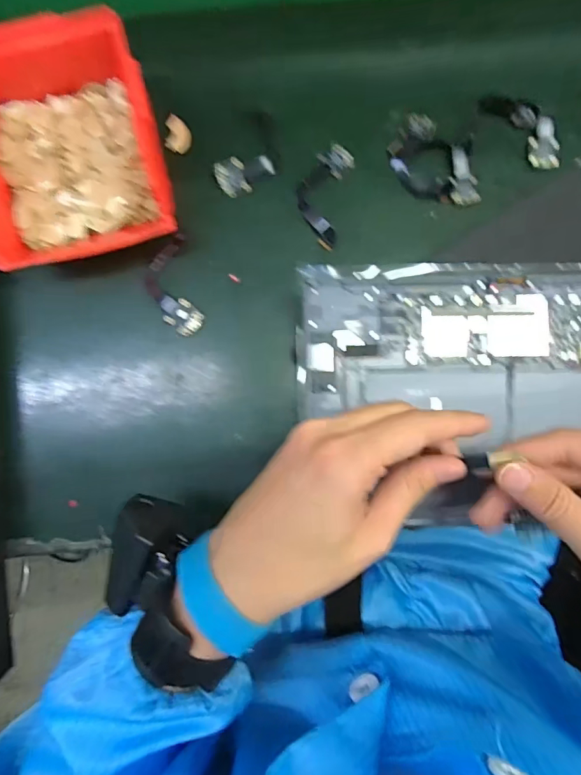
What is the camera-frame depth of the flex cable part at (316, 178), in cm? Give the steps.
Edges: (340, 144), (317, 241)
Physical span across the line of sight: about 7.4 cm
Span in the image = sqrt((340 - 317)^2 + (241 - 144)^2) = 100 px
Focal length: about 470 px
Distance from the camera = focal length * physical span / span in the image = 470 * 7.4 / 100 = 34.8 cm
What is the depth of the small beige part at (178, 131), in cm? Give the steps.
Edges: (174, 114), (174, 153)
Physical span across the line of sight: about 2.9 cm
Span in the image = 153 - 114 = 39 px
Distance from the camera = focal length * physical span / span in the image = 470 * 2.9 / 39 = 34.9 cm
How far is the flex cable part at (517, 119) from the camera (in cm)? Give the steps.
Edges: (489, 95), (557, 168)
Physical span across the line of sight: about 7.5 cm
Span in the image = sqrt((557 - 489)^2 + (168 - 95)^2) = 100 px
Distance from the camera = focal length * physical span / span in the image = 470 * 7.5 / 100 = 35.2 cm
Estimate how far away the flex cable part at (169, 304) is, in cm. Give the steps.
Edges: (169, 240), (194, 335)
Physical span across the line of sight: about 7.1 cm
Span in the image = sqrt((194 - 169)^2 + (335 - 240)^2) = 98 px
Distance from the camera = focal length * physical span / span in the image = 470 * 7.1 / 98 = 34.1 cm
